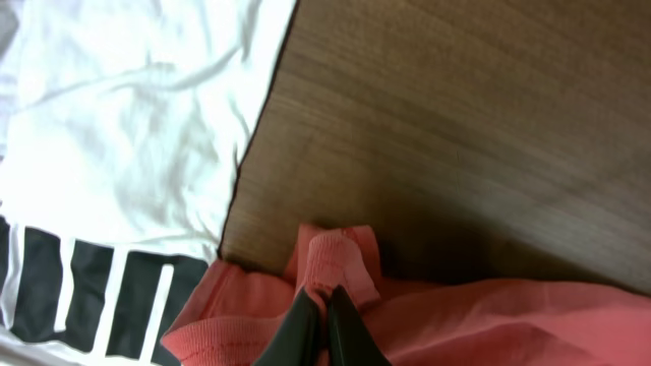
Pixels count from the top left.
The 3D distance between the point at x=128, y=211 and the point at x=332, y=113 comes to 5 inches.
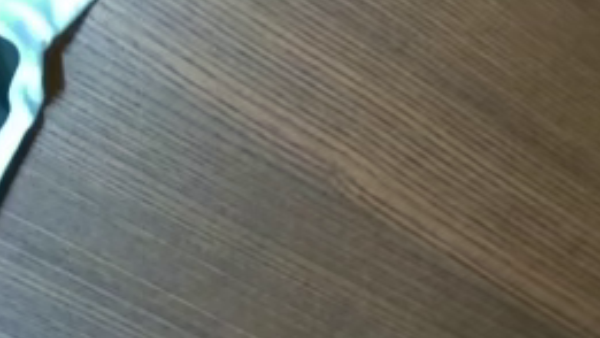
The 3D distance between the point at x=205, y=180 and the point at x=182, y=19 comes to 2 inches.
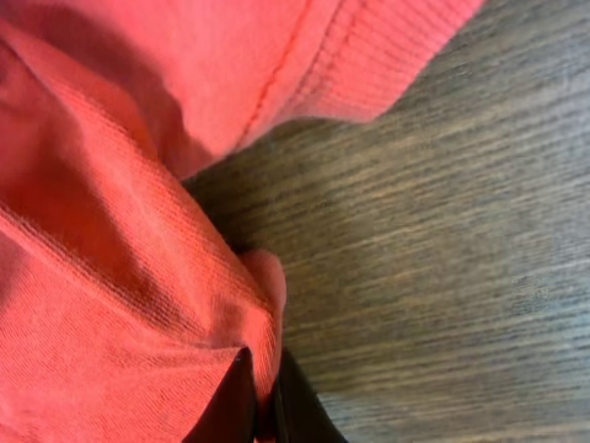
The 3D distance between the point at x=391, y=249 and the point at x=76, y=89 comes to 3 inches.
